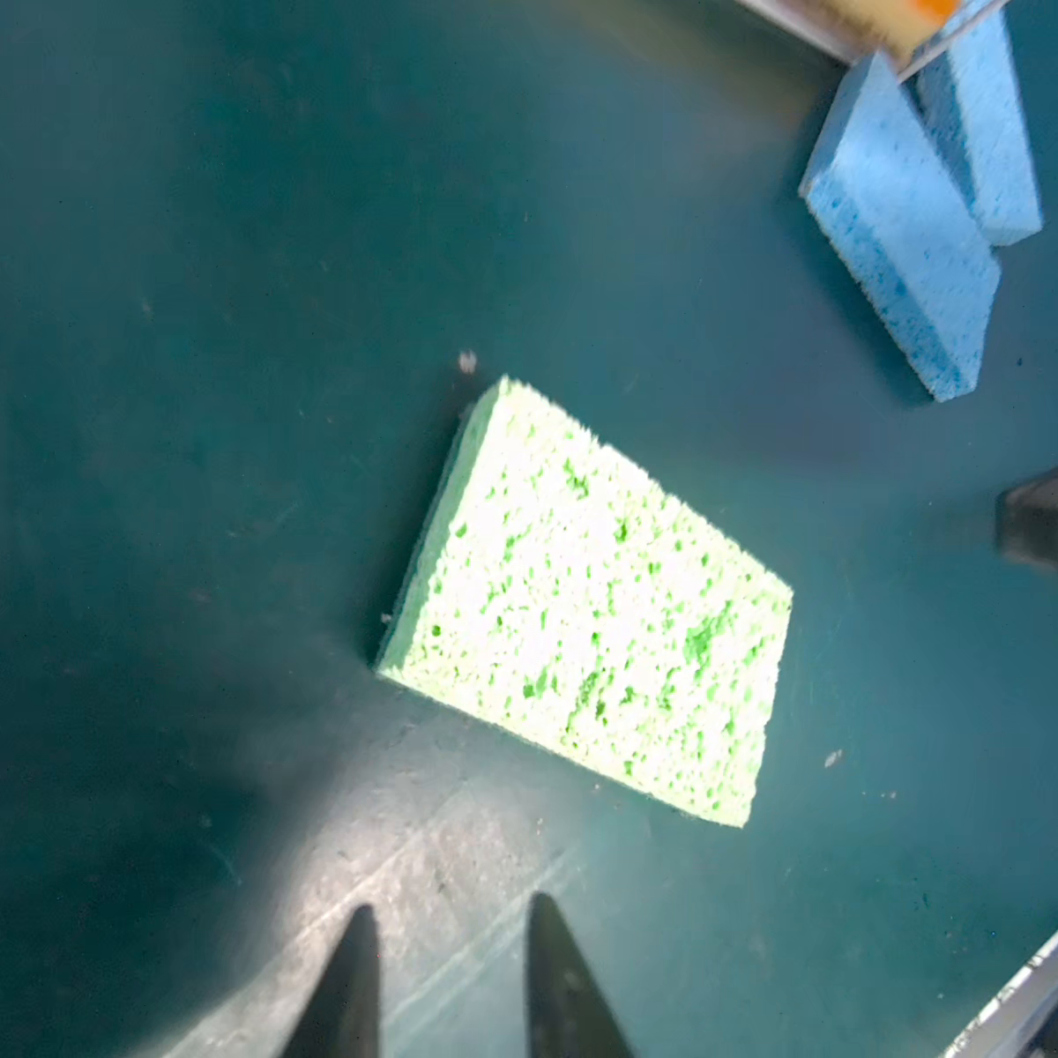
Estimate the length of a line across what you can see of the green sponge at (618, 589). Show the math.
Actual span ≈ 6.8 cm
Edges: (547, 749), (663, 491)
Apparent span = sqrt((663 - 547)^2 + (749 - 491)^2) = 283 px
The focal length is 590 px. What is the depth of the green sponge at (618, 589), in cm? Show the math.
Depth = focal length * actual span / apparent span = 590 * 6.8 / 283 = 14.2 cm
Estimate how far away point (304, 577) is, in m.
0.128
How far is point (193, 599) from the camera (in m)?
0.118
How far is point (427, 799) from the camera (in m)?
0.138
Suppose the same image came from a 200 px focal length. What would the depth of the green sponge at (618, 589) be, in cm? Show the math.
Depth = focal length * actual span / apparent span = 200 * 6.8 / 283 = 4.8 cm
